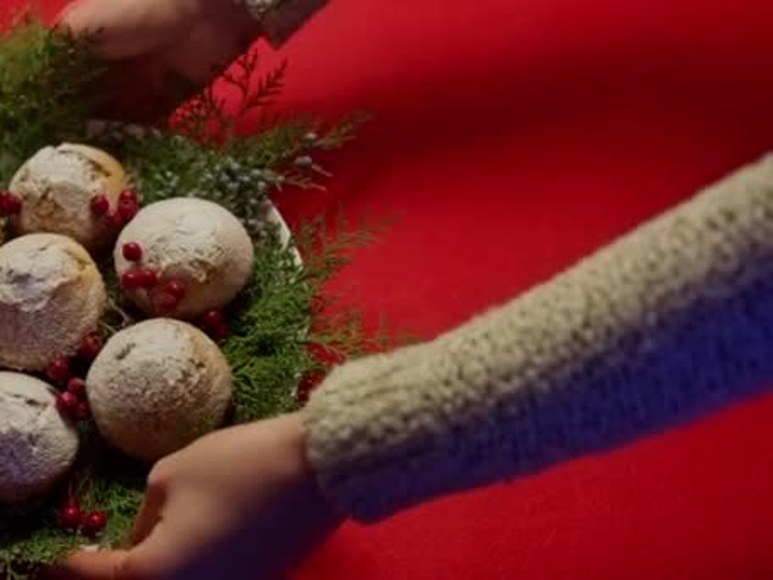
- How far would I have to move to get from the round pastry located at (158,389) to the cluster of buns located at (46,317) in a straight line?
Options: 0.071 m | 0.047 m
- 0.071 m
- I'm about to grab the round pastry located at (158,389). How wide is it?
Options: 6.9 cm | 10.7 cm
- 6.9 cm
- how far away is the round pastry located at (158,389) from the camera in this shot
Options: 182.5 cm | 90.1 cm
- 90.1 cm
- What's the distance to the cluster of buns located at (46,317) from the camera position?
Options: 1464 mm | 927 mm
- 927 mm
